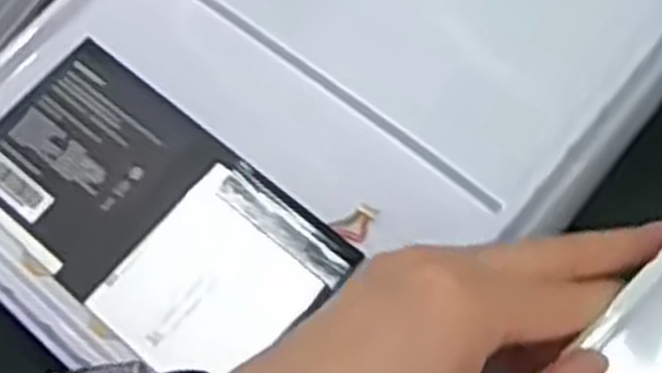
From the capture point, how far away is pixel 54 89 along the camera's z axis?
0.479m

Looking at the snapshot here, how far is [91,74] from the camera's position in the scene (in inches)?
18.92

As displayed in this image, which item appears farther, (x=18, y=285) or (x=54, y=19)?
(x=54, y=19)

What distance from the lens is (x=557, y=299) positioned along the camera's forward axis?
33.6 centimetres

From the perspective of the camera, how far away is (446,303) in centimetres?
30.8

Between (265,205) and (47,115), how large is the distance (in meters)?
0.116

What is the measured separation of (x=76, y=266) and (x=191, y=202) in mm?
56

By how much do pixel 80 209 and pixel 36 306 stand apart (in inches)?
1.82

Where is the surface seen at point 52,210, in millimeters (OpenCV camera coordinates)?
(-124, 11, 453)

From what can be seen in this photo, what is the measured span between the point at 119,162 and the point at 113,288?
5.8 centimetres

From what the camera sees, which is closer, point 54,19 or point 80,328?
point 80,328

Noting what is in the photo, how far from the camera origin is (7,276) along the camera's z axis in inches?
17.38

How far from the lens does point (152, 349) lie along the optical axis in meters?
0.424

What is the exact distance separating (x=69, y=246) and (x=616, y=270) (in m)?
0.233

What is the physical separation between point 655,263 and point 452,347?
0.087m

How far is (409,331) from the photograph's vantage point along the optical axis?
0.999 feet

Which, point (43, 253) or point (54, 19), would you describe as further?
point (54, 19)

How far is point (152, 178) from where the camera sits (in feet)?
1.482

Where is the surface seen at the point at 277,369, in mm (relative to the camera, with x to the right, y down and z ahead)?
(-17, 56, 319)

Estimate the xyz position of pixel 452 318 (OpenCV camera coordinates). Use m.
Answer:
(0.036, 0.039, 0.307)

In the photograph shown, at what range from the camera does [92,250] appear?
0.443 meters
